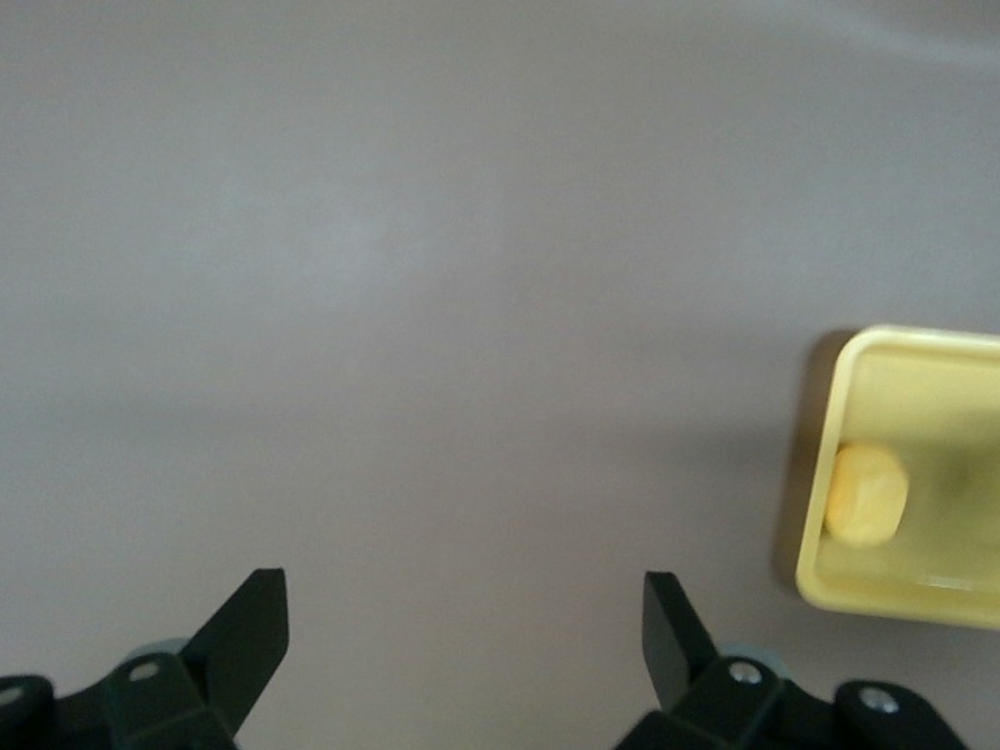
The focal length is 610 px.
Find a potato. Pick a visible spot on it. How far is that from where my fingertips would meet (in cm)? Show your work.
Where the fingertips would meet: pixel (466, 610), depth ≈ 16.4 cm
Potato: pixel (867, 492), depth ≈ 52.2 cm
Forward = object depth − fingertip depth = 52.2 − 16.4 = 35.8 cm
Right of the fingertips ≈ 32.6 cm
Down from the fingertips ≈ 3.5 cm
Straight-line distance = √(forward² + right² + down²) = √(35.8² + 32.6² + 3.5²) = 48.5 cm
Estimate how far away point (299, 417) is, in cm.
60.0
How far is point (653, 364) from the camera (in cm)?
56.2
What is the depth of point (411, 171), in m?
0.555
